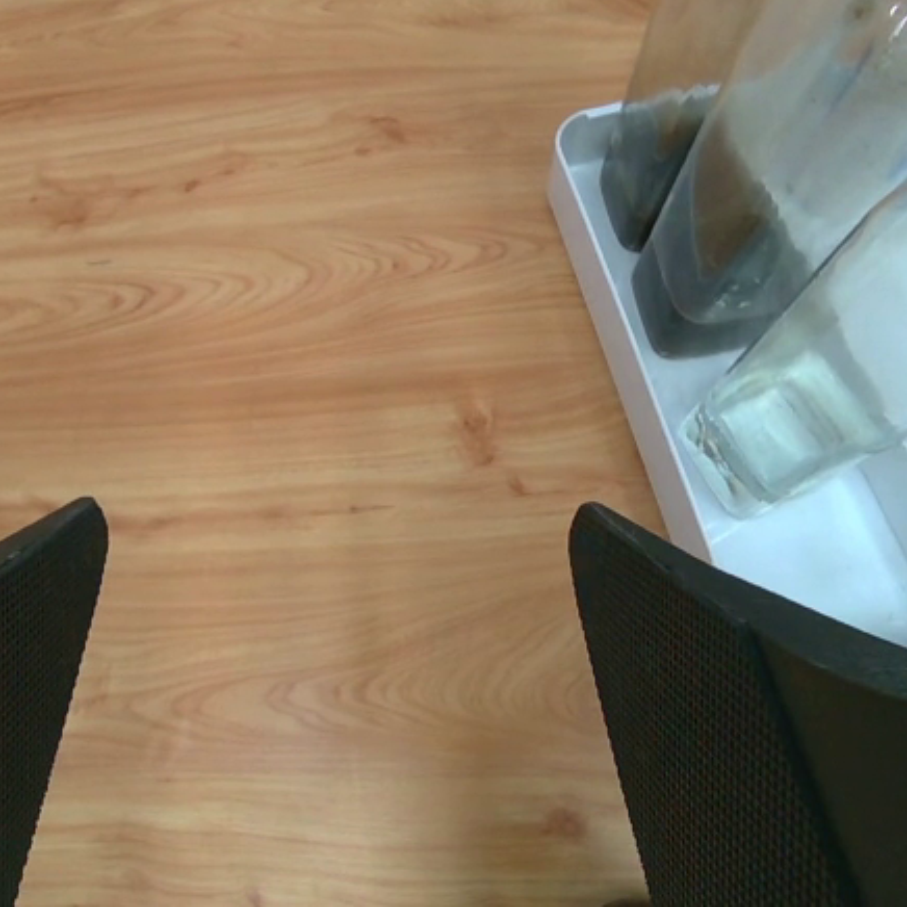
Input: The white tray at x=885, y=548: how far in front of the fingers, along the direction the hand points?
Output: 10.1 cm
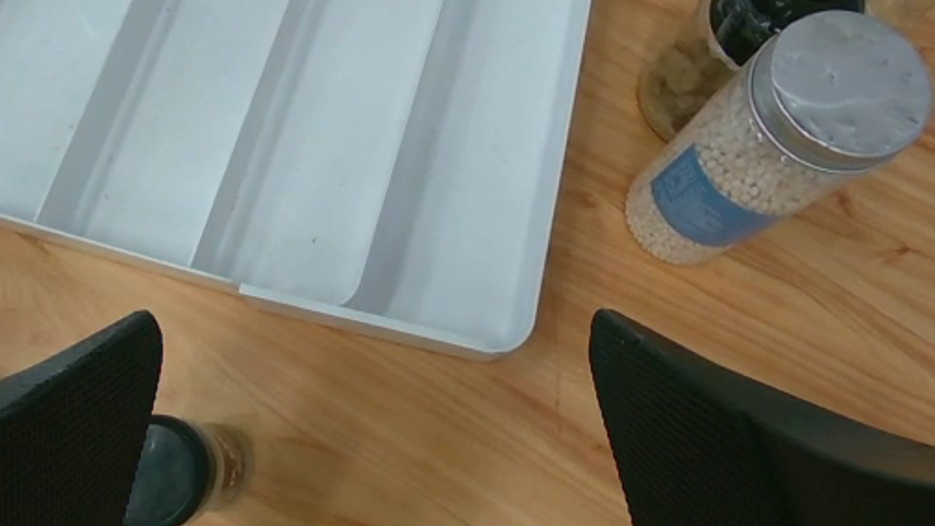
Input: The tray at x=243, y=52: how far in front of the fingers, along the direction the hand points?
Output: 26.0 cm
